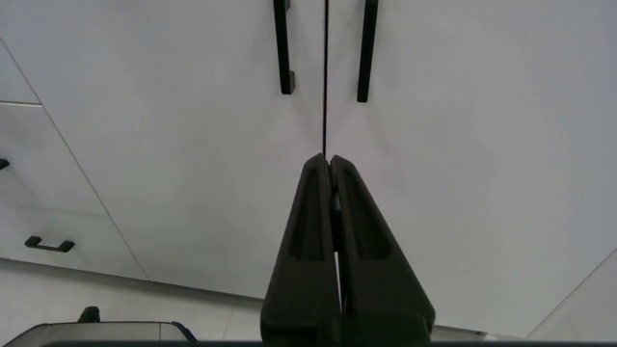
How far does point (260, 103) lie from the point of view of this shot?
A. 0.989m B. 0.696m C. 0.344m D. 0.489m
C. 0.344m
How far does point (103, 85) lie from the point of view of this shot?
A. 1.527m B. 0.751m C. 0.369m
C. 0.369m
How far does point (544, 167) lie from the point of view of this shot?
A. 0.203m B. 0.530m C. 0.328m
C. 0.328m
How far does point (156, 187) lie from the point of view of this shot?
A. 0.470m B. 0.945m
A. 0.470m
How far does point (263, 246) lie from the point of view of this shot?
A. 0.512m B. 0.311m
A. 0.512m
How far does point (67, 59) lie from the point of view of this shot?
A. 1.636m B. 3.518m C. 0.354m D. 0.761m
C. 0.354m
